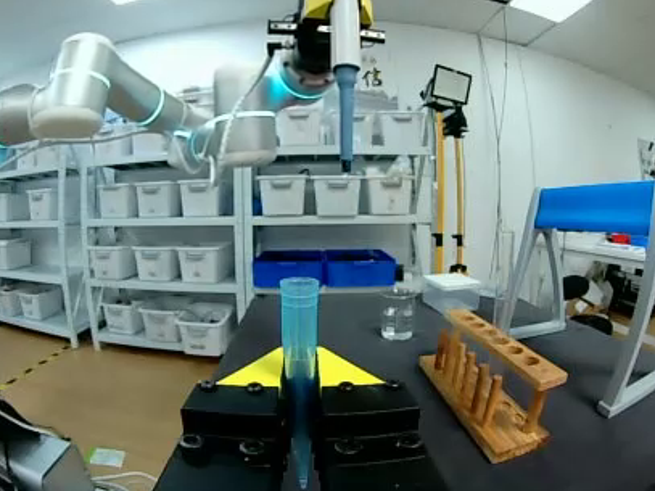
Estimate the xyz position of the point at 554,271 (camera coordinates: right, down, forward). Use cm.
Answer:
(42.4, 5.3, 53.0)

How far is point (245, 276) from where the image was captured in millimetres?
2014

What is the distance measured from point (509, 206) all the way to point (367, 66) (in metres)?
1.68

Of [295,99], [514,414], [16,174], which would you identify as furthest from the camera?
[16,174]

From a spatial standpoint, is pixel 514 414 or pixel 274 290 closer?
pixel 514 414

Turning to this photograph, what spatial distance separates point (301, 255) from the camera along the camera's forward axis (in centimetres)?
246.3

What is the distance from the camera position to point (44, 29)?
67.26 inches

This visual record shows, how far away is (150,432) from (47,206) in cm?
181.9

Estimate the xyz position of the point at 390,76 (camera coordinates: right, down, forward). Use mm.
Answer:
(528, -1356, 2480)

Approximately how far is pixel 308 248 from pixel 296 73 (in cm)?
215.8

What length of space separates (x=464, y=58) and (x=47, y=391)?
3.94 m

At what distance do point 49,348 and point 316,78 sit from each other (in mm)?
2674

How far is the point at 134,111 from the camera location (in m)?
0.58

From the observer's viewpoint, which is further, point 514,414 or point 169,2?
point 169,2

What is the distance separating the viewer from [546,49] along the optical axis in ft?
8.20

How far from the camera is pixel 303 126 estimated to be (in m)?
1.95

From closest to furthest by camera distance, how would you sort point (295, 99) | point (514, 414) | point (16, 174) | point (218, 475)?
point (218, 475) → point (514, 414) → point (295, 99) → point (16, 174)

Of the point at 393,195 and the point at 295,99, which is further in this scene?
the point at 393,195

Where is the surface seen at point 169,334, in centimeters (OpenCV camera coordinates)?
(-101.6, 59.0, 199.5)

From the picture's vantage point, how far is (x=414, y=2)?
2113mm

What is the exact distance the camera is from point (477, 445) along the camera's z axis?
0.903ft

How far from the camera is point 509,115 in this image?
2.58m

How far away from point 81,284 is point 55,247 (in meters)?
0.57
